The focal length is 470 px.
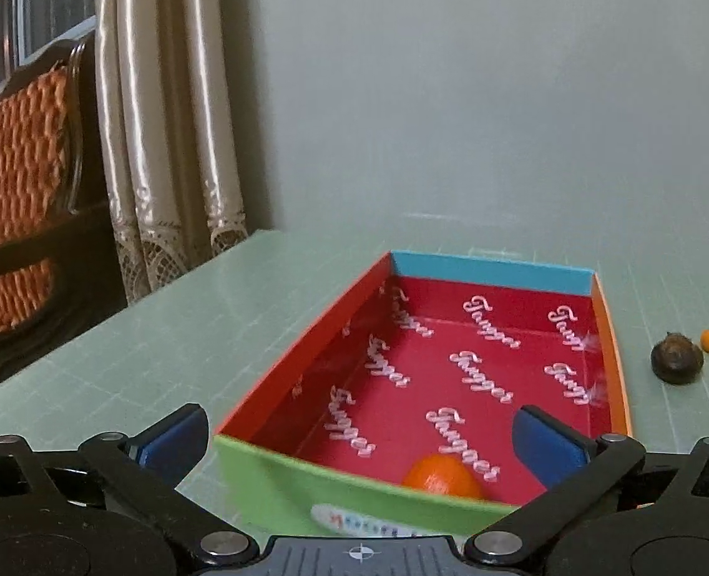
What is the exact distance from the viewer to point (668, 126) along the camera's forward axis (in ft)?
1.46

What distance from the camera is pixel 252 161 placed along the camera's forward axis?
0.72 meters

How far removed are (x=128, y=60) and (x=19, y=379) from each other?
45.8 cm

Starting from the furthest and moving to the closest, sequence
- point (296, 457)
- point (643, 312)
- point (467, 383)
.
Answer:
point (643, 312) > point (467, 383) > point (296, 457)

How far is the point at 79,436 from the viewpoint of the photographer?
10.07 inches

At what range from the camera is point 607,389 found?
8.44 inches

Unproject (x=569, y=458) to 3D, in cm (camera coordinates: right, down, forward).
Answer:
(5.1, 4.0, 9.7)

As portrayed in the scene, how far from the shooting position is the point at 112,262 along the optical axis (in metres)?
0.72

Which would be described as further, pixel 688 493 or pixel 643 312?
pixel 643 312

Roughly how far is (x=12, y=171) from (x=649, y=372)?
1.07 meters

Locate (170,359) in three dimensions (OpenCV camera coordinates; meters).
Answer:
(-0.146, 0.056, 0.348)

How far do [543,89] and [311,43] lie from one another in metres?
0.33

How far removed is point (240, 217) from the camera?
0.69m

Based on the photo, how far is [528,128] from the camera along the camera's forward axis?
52.7 cm

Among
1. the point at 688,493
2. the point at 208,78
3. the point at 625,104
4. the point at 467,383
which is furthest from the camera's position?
the point at 208,78

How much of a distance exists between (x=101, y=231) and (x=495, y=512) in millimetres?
737

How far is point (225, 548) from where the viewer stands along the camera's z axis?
0.06 metres

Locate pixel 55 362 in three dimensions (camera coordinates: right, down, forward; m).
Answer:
(-0.261, 0.064, 0.343)

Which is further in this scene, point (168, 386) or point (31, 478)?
point (168, 386)

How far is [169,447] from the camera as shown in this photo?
104 mm

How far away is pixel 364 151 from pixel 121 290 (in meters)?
0.47

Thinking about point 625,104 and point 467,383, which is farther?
point 625,104

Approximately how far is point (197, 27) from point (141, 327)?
1.457 ft
